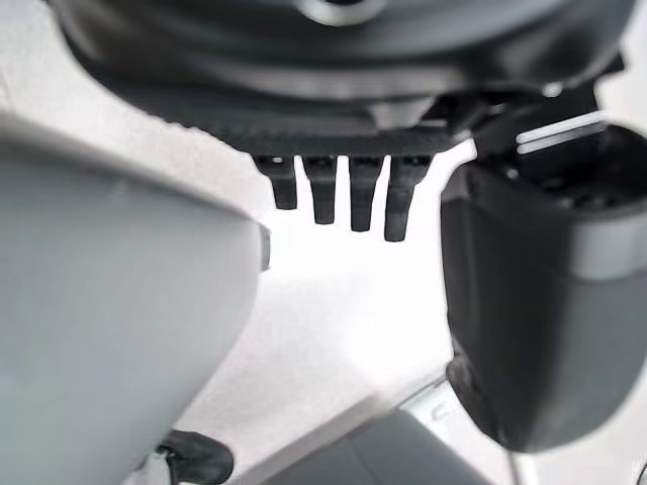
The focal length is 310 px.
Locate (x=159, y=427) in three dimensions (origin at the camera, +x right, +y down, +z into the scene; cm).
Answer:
(-7.7, 7.4, 13.1)

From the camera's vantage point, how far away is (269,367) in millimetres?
528

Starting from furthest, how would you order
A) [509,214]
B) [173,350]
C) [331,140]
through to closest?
[173,350] > [331,140] > [509,214]

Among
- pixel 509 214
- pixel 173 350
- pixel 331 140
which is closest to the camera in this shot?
pixel 509 214

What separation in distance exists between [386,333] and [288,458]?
0.279 meters

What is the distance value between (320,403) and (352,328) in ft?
0.475

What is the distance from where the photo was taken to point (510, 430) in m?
0.073

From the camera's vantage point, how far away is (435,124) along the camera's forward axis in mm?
66

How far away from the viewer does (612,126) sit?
2.49 inches

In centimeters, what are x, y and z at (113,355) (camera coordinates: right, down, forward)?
(-7.8, 3.5, 10.7)

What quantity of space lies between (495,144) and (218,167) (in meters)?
0.501

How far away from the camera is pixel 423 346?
64.1 cm

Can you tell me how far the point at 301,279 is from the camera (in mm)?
546

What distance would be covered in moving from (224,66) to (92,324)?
0.096 meters

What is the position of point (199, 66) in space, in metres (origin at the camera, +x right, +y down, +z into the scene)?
(-0.024, -0.033, 0.054)

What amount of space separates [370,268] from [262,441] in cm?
35.4

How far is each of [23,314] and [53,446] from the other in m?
0.041

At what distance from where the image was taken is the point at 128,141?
0.450 metres

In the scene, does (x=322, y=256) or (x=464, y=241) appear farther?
(x=322, y=256)

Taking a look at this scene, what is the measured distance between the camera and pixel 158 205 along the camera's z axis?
0.128 meters

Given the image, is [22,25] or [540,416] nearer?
[540,416]

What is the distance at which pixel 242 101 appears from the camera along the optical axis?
0.198 ft

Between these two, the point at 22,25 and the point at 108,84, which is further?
the point at 22,25
